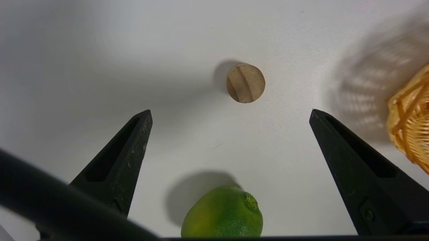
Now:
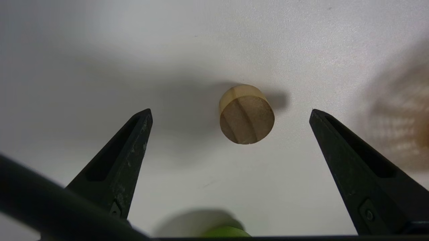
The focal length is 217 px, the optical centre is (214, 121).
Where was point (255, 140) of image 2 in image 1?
[252, 100]
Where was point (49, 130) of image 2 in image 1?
[100, 93]
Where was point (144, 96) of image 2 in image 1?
[173, 69]
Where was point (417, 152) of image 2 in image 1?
[382, 125]
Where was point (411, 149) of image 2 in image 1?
[376, 122]
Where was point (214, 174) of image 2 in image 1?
[220, 137]
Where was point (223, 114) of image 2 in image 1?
[229, 78]
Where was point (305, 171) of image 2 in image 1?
[292, 138]
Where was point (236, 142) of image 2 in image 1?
[238, 100]
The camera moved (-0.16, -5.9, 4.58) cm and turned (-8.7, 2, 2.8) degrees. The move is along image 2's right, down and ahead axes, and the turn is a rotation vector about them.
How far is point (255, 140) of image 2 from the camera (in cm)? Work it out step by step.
In image 1: (252, 100)
Lens distortion: small
Corrected for the turn = (252, 100) rotated by (8.7, -2, -2.8) degrees = (243, 64)
Disparity in y = 64 - 140 = -76 px
Pixels from centre = 64 - 121 = -57 px
Depth = (focal length * move down - pixels from centre * move ahead) / disparity = (217 * (-5.9) - (-57) * 4.58) / (-76) = (-1280.3 - (-261.06)) / (-76) = -1019.24 / (-76) = 13.4 cm
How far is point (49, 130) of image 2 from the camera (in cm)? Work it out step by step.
In image 1: (100, 93)
Lens distortion: small
Corrected for the turn = (100, 93) rotated by (8.7, -2, -2.8) degrees = (84, 64)
Disparity in y = 64 - 130 = -66 px
Pixels from centre = 64 - 121 = -57 px
Depth = (focal length * move down - pixels from centre * move ahead) / disparity = (217 * (-5.9) - (-57) * 4.58) / (-66) = (-1280.3 - (-261.06)) / (-66) = -1019.24 / (-66) = 15.4 cm
